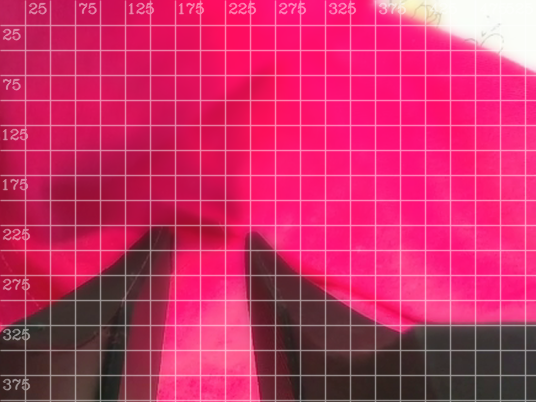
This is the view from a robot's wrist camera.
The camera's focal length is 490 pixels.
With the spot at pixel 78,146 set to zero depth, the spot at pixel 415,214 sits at 4.7 cm.
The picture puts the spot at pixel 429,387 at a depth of 3.3 cm.
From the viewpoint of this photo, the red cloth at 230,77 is 12.6 cm away.
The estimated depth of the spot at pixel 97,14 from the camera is 11.0 cm.
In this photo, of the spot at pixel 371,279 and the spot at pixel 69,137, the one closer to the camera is the spot at pixel 69,137.
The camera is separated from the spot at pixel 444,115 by 14.9 cm.
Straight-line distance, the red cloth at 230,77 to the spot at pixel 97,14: 3.7 cm.
